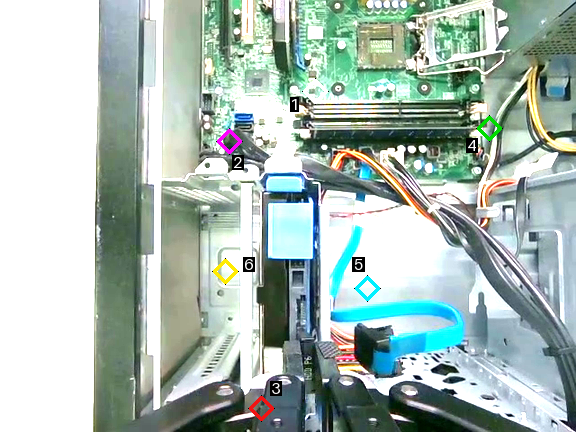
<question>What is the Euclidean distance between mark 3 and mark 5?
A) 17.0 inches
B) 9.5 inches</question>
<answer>B</answer>
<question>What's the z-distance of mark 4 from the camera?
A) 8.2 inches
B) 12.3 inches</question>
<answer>B</answer>
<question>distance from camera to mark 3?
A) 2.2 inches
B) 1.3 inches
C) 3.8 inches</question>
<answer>C</answer>
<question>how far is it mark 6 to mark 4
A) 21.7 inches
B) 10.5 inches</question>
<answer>B</answer>
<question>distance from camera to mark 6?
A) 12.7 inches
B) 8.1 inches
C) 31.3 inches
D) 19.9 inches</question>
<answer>A</answer>
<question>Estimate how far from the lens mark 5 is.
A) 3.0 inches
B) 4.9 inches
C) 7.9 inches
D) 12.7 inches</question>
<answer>D</answer>
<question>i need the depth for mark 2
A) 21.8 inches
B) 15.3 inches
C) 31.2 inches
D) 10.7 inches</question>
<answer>D</answer>
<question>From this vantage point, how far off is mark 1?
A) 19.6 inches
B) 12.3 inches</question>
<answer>B</answer>
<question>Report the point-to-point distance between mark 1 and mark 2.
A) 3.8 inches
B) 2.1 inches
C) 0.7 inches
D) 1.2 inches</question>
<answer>A</answer>
